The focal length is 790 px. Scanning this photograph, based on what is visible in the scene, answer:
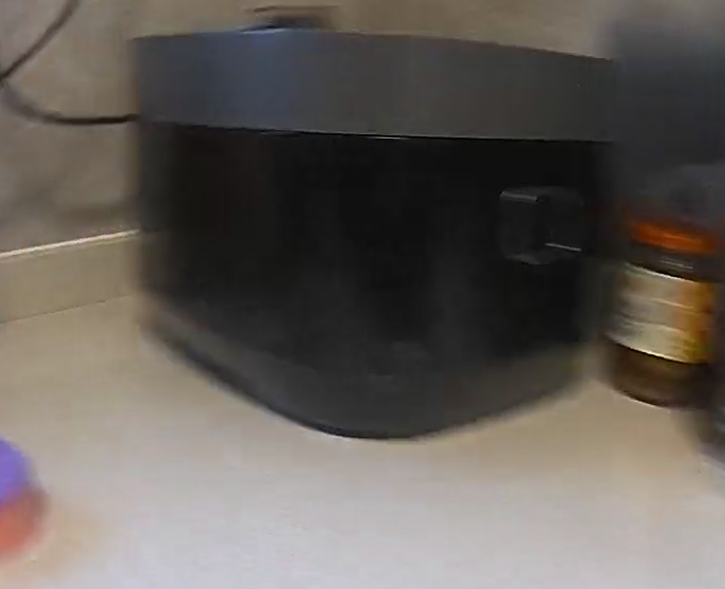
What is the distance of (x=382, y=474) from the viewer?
15.68 inches

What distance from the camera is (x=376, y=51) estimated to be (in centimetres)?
37.5

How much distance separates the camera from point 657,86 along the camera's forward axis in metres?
0.580

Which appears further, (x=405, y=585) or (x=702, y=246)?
(x=702, y=246)

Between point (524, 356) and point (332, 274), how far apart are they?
123 mm

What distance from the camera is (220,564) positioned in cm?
31.7

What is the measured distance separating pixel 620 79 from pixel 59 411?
470 millimetres

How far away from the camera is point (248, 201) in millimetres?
424

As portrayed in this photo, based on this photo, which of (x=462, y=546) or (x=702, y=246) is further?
(x=702, y=246)

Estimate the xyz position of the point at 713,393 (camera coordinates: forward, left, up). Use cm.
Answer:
(50.9, -24.7, -5.6)

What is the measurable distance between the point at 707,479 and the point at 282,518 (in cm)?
24.4

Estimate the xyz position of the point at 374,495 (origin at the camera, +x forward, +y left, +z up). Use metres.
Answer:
(0.379, -0.007, -0.098)

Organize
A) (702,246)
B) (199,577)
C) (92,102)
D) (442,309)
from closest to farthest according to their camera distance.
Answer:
1. (199,577)
2. (442,309)
3. (702,246)
4. (92,102)

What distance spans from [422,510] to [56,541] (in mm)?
173

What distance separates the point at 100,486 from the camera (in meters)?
0.372

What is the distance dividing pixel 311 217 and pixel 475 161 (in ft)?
0.290

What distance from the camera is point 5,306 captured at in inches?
24.38

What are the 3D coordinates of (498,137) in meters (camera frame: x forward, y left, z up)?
(0.395, -0.071, 0.081)

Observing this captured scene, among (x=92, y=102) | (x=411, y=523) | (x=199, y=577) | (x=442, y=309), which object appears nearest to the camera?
(x=199, y=577)

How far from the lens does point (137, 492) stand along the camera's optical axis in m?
0.368

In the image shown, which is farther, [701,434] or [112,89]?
[112,89]

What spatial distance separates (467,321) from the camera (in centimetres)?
41.6
